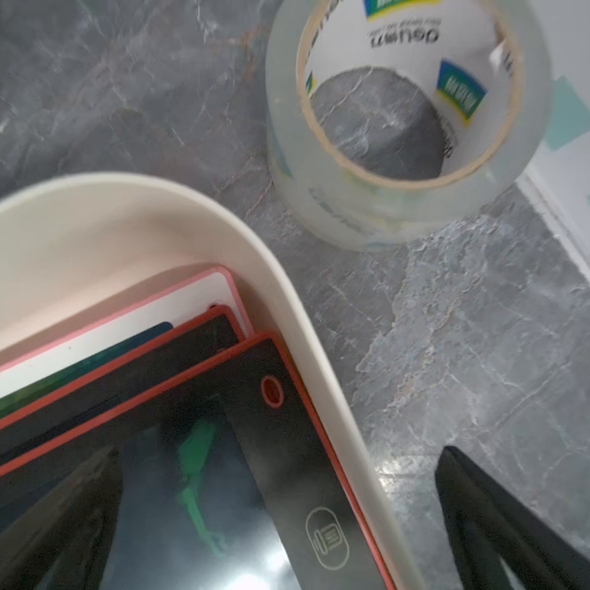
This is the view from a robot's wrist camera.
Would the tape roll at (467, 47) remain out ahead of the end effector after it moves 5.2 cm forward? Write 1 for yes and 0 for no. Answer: 1
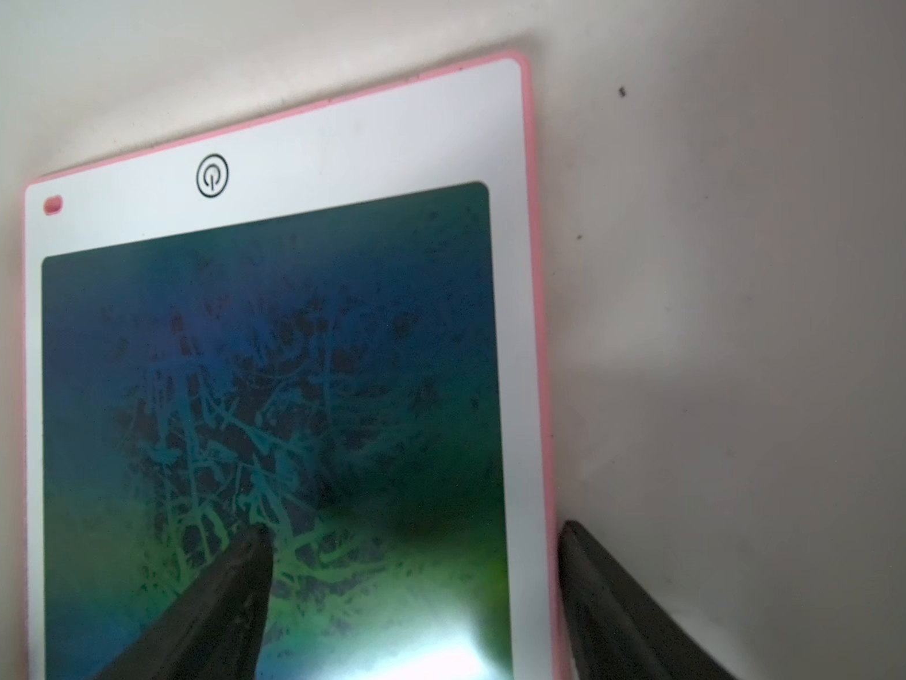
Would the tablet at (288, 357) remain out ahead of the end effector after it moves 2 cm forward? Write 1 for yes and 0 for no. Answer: 1
